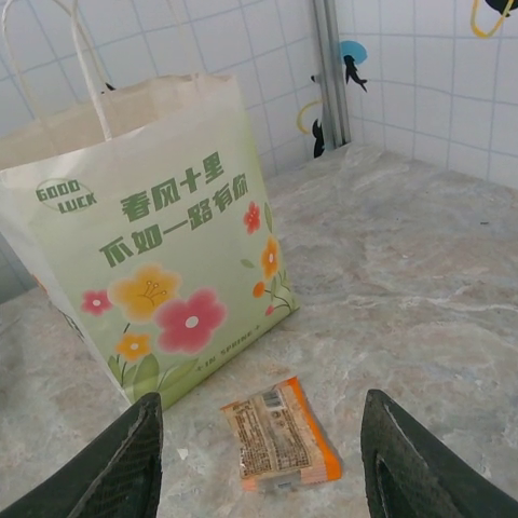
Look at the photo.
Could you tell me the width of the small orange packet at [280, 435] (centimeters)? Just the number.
7.4
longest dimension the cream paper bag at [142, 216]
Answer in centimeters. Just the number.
29.1
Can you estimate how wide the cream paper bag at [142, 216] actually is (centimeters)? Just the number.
20.3
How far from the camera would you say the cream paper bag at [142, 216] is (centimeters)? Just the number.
30.6
